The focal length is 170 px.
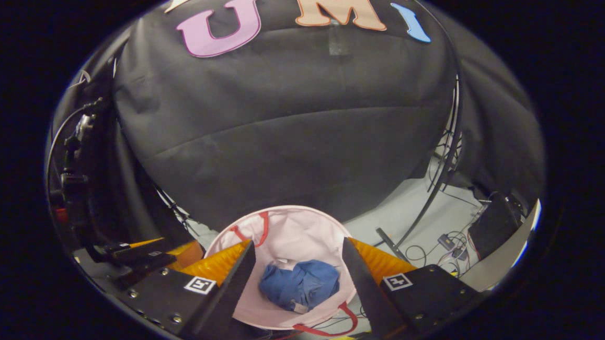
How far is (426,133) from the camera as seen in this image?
633mm

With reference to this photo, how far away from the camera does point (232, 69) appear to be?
0.37m

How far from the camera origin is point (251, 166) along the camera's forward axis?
1.712ft

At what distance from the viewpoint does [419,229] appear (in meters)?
0.69

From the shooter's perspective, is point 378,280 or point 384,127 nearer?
point 378,280

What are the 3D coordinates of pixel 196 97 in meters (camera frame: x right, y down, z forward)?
(-0.318, -0.253, 0.390)

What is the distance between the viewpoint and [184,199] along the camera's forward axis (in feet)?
1.81

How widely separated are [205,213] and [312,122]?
587 mm

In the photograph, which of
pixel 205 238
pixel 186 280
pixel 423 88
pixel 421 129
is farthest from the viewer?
pixel 205 238

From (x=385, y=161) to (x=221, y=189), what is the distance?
2.151ft

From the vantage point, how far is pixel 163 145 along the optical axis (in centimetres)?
42.3

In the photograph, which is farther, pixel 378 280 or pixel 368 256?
pixel 368 256

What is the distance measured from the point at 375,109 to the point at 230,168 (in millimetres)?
532

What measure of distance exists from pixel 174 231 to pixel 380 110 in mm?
935

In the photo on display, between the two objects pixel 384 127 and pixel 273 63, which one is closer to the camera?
pixel 273 63

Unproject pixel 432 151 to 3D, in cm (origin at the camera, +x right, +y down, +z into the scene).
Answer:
(81.6, -13.8, 81.7)

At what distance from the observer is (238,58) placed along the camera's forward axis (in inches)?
13.87

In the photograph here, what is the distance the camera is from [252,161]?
0.51 metres

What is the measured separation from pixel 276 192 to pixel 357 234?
537 mm

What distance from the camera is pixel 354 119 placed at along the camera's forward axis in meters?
0.50

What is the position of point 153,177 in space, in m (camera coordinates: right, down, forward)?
(-0.601, 0.027, 0.477)

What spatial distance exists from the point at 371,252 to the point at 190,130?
558mm

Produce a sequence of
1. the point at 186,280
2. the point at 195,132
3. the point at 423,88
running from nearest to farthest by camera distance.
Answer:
the point at 186,280 → the point at 195,132 → the point at 423,88
